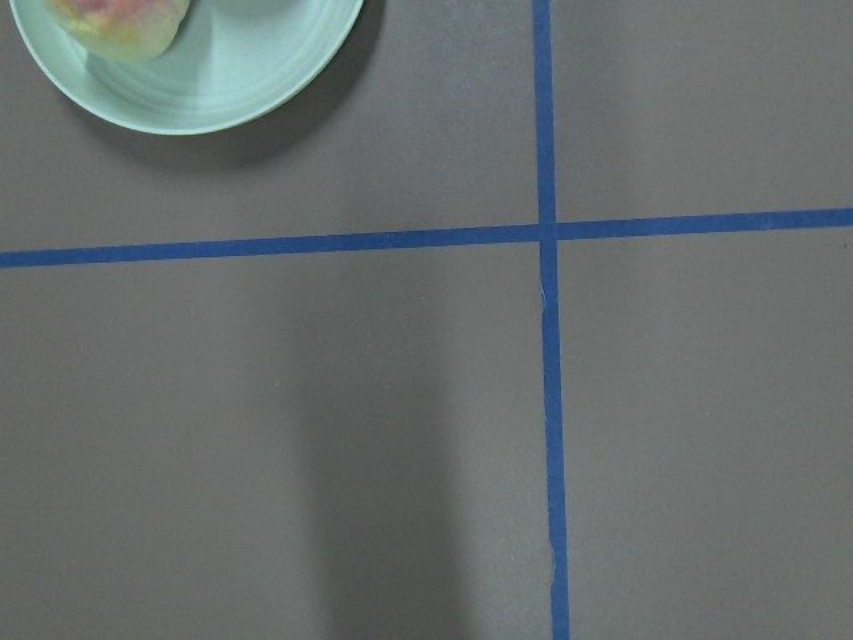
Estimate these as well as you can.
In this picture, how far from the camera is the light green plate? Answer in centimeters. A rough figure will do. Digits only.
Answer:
38
